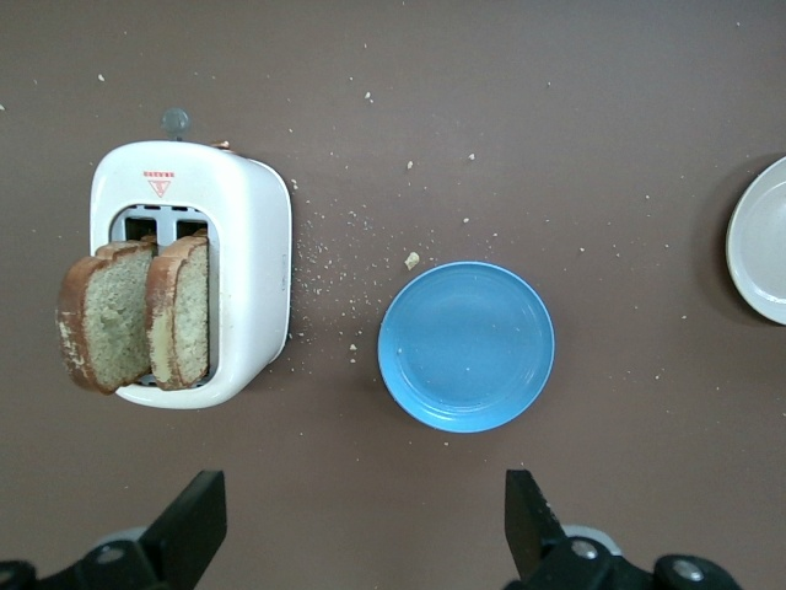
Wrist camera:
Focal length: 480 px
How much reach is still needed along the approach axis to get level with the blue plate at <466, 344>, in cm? about 38.6 centimeters
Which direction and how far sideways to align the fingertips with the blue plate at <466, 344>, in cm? right by 8.9 centimeters
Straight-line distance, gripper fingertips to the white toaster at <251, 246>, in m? about 0.276 meters
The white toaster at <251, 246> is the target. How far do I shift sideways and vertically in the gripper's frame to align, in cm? left by 11.1 centimeters; up by 8.6 centimeters
